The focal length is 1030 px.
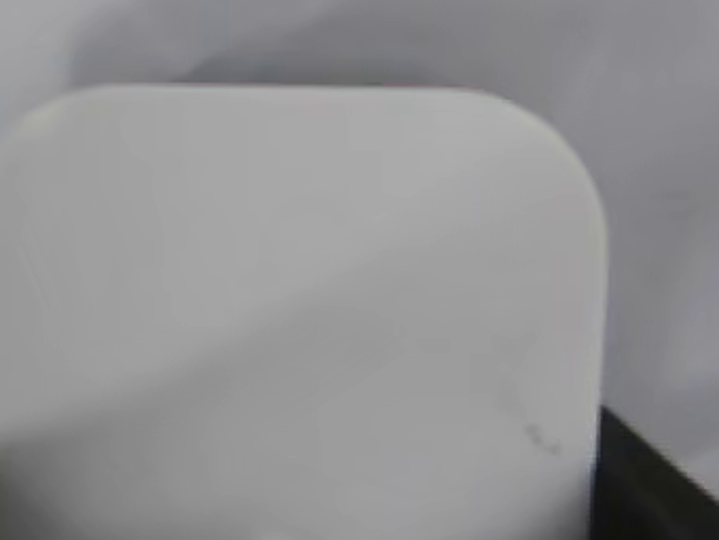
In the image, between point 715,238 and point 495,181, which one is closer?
point 495,181

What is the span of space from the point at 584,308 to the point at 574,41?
41mm

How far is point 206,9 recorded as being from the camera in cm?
12.4

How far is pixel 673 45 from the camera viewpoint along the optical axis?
0.13m

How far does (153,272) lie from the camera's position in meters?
0.10

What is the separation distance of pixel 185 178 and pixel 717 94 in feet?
0.22

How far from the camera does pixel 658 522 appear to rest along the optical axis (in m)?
0.09

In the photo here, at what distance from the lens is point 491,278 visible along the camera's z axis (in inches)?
3.89

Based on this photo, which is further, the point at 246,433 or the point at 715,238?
the point at 715,238

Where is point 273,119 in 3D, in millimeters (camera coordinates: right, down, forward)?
(-8, -14, 97)

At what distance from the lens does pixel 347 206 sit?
9.8 centimetres

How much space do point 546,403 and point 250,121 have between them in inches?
1.52

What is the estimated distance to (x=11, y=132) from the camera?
96mm

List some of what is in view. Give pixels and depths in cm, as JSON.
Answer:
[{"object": "eraser", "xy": [284, 392], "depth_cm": 9.9}]

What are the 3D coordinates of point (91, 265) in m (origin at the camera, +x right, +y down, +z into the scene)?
(-0.026, 0.000, 0.098)

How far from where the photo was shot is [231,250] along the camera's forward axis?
9.8 centimetres
